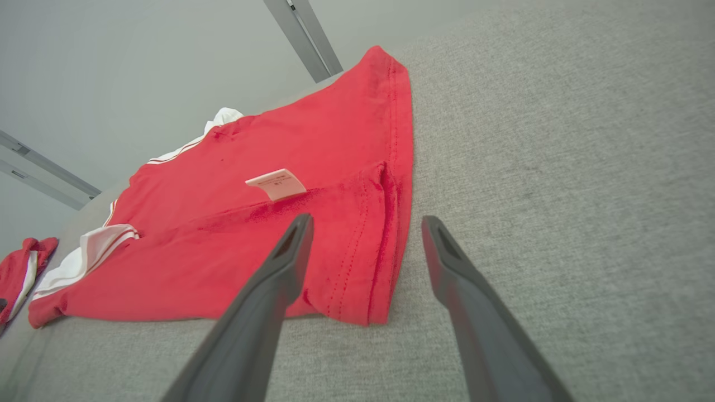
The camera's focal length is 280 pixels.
[request] Range to point x=294, y=314?
(A) 46.5 centimeters (B) 26.7 centimeters (C) 15.4 centimeters
[reply] C
[request] Range to point x=584, y=338?
(A) 3.1 centimeters (B) 5.6 centimeters (C) 10.0 centimeters
[reply] C
[request] Range to point x=144, y=298?
(A) 21.4 centimeters (B) 45.1 centimeters
[reply] A
[request] Range to point x=552, y=340?
(A) 10.3 centimeters (B) 6.2 centimeters
[reply] A
[request] Range to point x=295, y=115?
(A) 28.7 centimeters (B) 20.2 centimeters
[reply] A
[request] Range to point x=174, y=242?
(A) 23.7 centimeters (B) 97.6 centimeters (C) 48.1 centimeters (D) 11.7 centimeters
[reply] A
[request] What distance is point x=564, y=137 from the camera at?
(A) 25.1 centimeters (B) 8.8 centimeters (C) 14.8 centimeters
[reply] C
